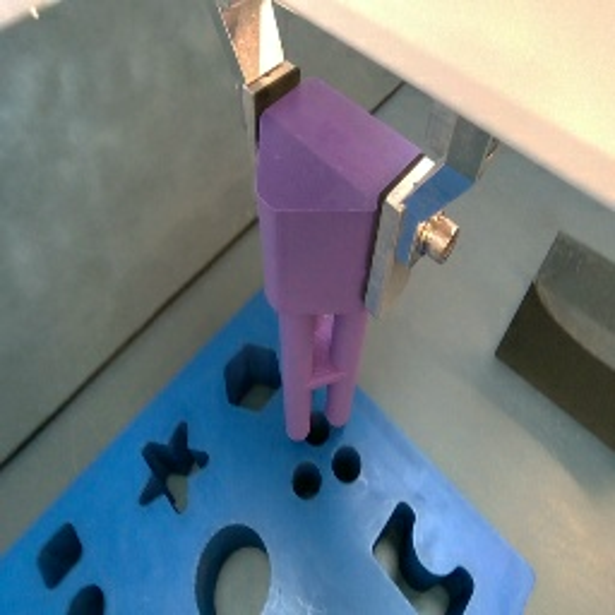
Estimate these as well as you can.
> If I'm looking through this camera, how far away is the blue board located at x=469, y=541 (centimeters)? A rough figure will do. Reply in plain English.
Depth: 21 cm.
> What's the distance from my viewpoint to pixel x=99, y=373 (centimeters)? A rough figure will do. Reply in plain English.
33 cm from the camera.
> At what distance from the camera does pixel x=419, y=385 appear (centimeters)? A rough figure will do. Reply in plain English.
Roughly 31 cm from the viewpoint.
